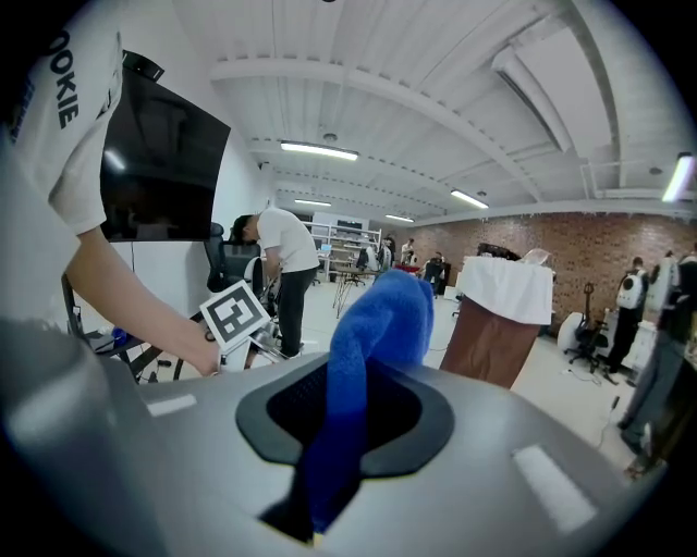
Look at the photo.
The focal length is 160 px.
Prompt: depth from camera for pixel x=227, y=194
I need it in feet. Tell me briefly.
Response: Looks like 7 ft.

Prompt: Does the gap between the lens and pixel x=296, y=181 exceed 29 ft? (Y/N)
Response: N

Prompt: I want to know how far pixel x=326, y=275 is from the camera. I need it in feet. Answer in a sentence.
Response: Its depth is about 15 ft.

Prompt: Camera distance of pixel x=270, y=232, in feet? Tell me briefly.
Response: Somewhere near 3 ft.

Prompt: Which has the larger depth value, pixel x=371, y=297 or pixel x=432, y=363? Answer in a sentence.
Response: It's pixel x=432, y=363.

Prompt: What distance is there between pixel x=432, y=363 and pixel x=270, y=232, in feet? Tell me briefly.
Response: Approximately 6 ft.

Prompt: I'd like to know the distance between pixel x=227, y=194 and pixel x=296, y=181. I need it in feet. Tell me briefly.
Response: Roughly 8 ft.

